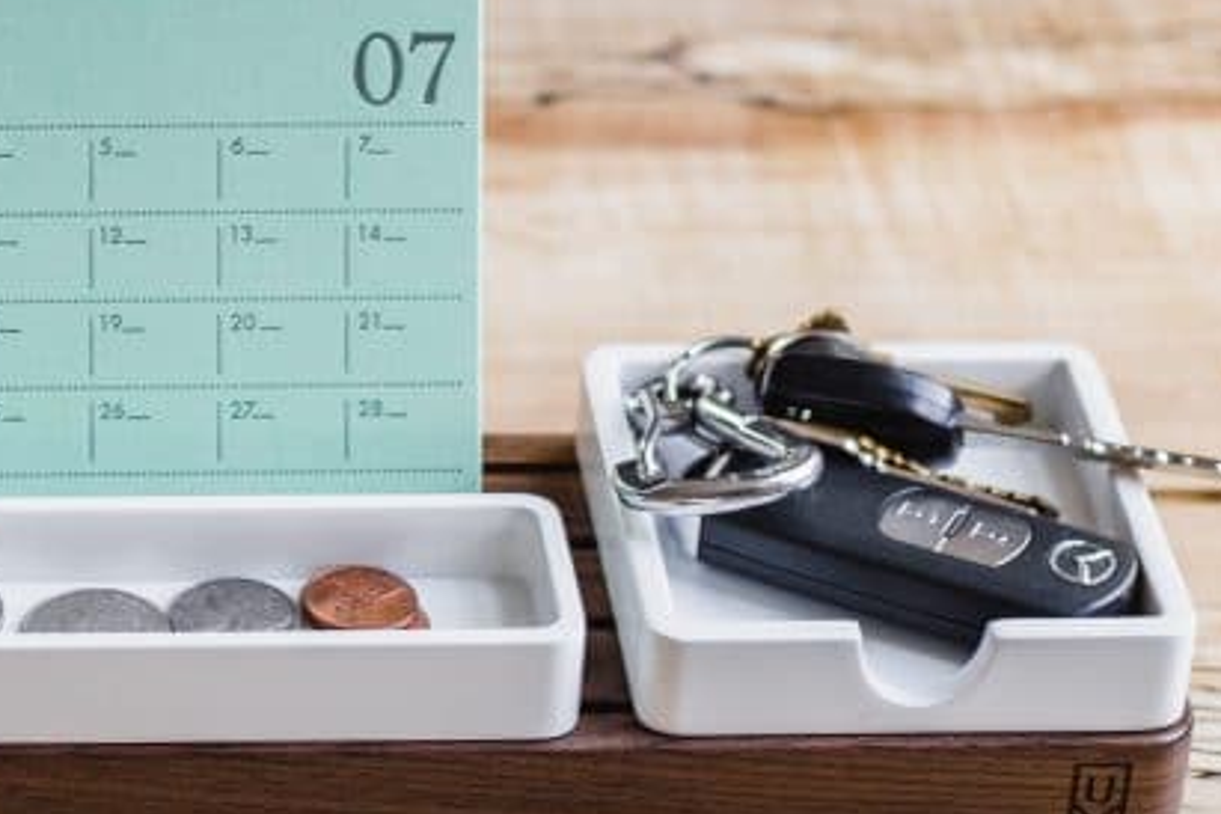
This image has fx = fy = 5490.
Question: What's the real length of the car key fob near [919, 557], longest dimension in centimetres?
Answer: 7.0cm

Question: From where this photo was taken, how far away is the metal key near [925, 411] in centimetres?
Answer: 90.7cm

Question: please estimate depth for the white ceramic tray near [19, 681]
(Unit: centimetres)
Answer: 86.4cm

